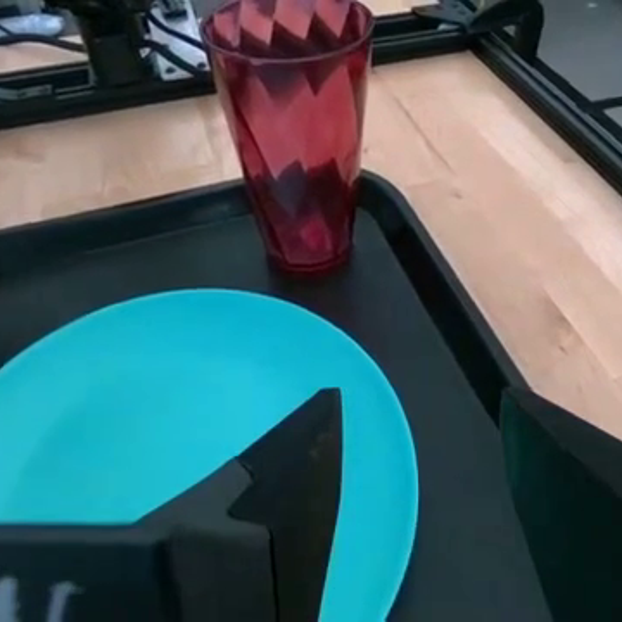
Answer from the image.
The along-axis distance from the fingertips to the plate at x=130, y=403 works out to 18.1 cm.
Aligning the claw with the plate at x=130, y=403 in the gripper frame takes 14.3 cm left and 10.2 cm down.
